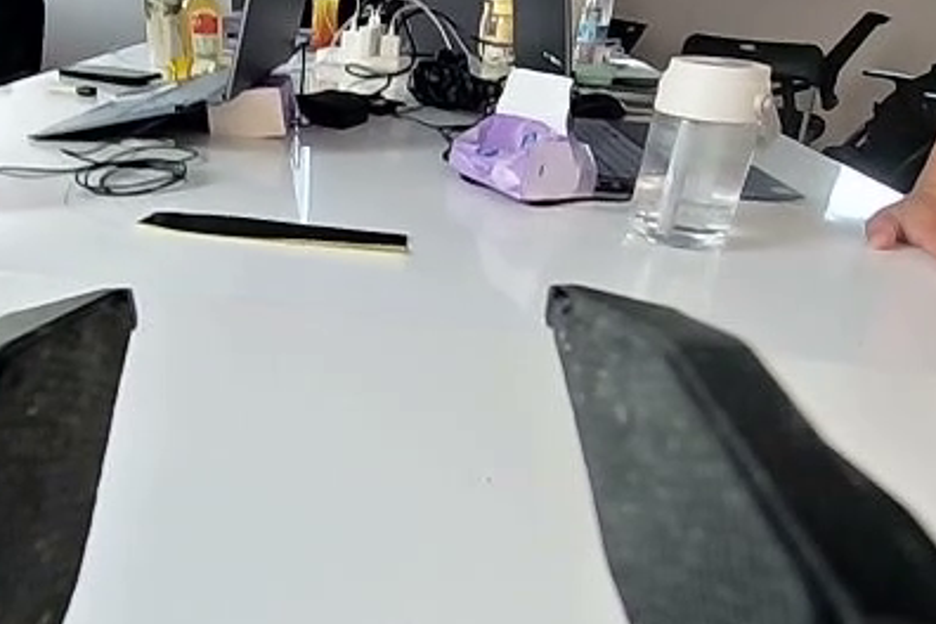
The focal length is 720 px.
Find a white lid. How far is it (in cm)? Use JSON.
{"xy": [715, 91], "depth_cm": 55.9}
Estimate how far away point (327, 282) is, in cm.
50.5
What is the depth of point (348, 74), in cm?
119.7
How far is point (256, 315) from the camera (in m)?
0.449
